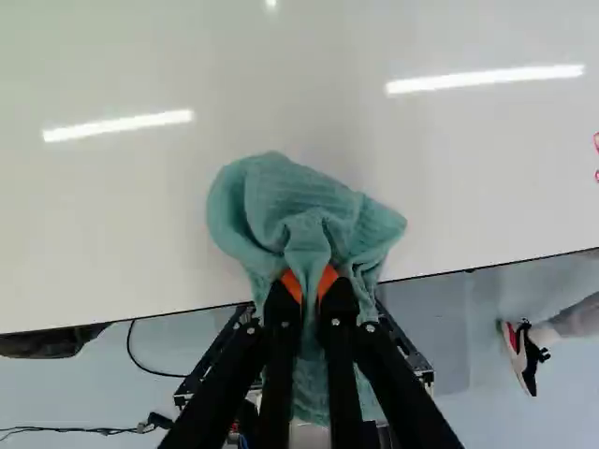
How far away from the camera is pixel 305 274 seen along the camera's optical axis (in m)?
0.166

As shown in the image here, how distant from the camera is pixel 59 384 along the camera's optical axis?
1051 mm

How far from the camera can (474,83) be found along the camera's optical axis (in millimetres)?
197

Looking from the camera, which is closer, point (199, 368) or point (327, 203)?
point (327, 203)

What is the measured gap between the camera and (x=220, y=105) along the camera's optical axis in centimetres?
19.7

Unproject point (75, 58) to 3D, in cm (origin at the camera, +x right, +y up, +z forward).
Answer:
(-21.1, 15.9, 19.2)

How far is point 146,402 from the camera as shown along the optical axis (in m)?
1.060

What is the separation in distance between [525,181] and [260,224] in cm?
25.0

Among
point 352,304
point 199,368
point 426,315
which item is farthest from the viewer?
point 426,315

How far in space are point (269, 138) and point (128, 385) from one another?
144.1 cm

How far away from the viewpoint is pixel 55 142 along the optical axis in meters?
0.200

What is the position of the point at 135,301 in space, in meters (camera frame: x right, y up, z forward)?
(-0.168, -0.067, 0.216)

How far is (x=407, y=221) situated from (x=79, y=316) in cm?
33.6

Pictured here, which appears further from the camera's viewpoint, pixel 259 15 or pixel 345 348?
pixel 259 15

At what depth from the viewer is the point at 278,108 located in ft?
0.650

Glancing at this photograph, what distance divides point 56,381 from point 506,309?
2186 millimetres

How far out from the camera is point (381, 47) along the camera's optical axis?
0.633 ft

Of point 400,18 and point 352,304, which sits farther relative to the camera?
point 400,18

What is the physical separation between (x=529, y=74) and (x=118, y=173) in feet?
1.275

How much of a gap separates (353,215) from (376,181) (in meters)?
0.040

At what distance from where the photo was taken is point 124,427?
1078 mm

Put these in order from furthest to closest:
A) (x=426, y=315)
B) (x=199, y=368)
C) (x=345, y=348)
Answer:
1. (x=426, y=315)
2. (x=199, y=368)
3. (x=345, y=348)

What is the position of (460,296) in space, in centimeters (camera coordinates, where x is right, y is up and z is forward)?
(68.1, -28.2, 99.3)
